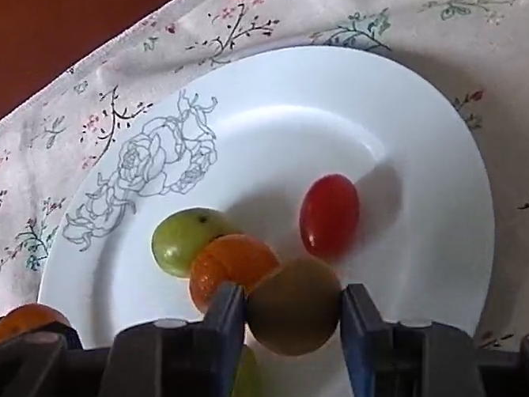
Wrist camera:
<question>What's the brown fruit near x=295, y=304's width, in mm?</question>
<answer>25 millimetres.</answer>
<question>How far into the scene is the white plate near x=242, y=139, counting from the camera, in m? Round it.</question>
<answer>0.27 metres.</answer>
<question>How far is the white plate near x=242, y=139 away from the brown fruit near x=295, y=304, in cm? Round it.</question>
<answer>14 centimetres.</answer>
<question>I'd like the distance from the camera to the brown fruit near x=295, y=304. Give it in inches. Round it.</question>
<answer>5 inches.</answer>
